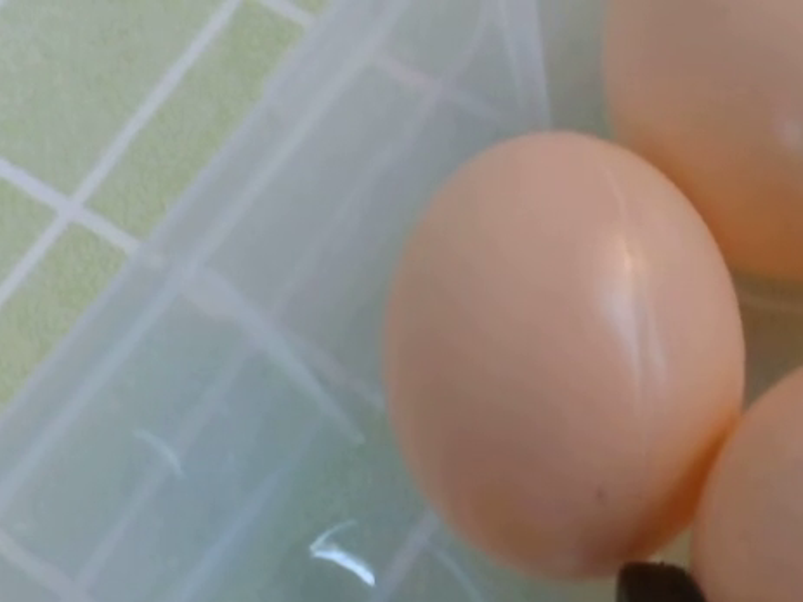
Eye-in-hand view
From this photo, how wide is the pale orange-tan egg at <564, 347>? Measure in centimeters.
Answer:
That'd be about 4.1 cm.
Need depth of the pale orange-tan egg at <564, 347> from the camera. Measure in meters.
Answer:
I'd estimate 0.107 m.
